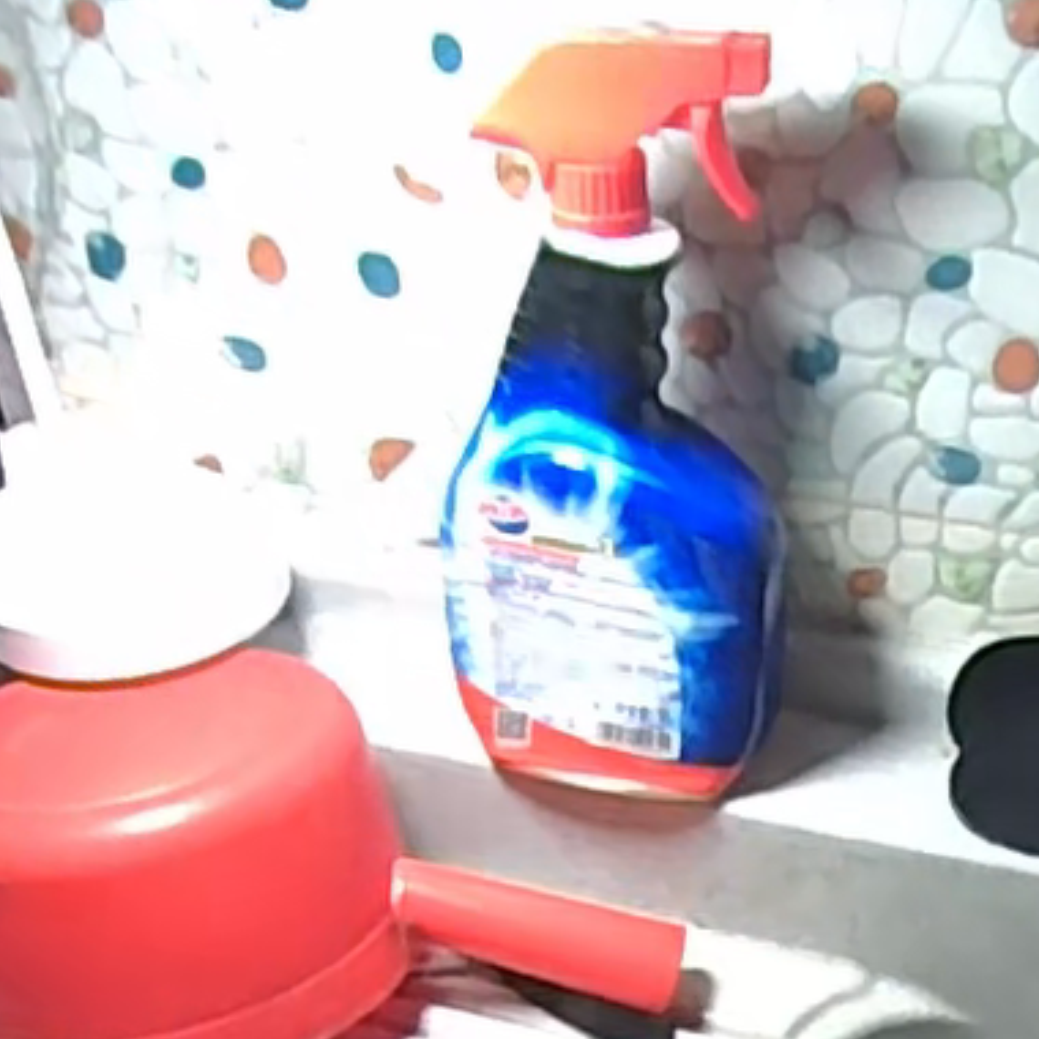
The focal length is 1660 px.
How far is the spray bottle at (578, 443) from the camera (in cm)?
58.2
